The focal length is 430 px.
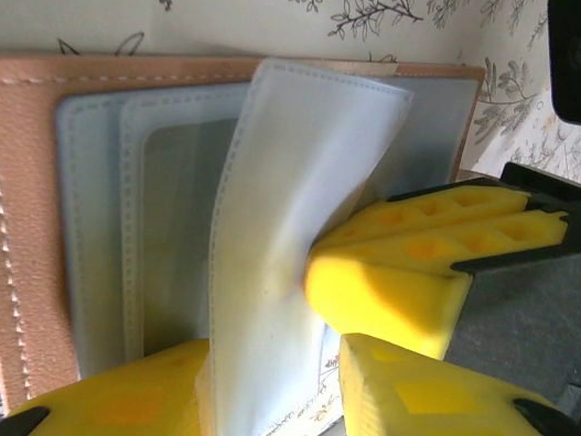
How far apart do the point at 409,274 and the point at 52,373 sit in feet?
0.244

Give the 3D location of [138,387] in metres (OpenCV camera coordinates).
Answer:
(-0.025, 0.028, 0.071)

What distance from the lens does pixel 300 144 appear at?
95 mm

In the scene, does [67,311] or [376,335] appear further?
[376,335]

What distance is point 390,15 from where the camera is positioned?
0.366ft

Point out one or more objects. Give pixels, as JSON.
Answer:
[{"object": "raised clear sleeve", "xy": [290, 188]}]

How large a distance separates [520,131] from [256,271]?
194 millimetres

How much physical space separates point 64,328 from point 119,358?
1.4 centimetres

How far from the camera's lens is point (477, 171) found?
0.208 metres

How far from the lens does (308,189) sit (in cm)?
10.3

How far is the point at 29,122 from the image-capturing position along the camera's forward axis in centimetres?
5.8

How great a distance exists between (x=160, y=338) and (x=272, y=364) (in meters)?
0.044

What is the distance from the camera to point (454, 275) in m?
0.092

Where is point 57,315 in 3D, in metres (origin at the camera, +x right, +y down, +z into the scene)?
(-0.041, 0.017, 0.074)

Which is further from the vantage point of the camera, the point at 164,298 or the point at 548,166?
the point at 548,166

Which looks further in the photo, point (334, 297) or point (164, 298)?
point (334, 297)

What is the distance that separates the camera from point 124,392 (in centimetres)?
7.0

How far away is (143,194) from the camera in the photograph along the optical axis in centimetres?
7.4
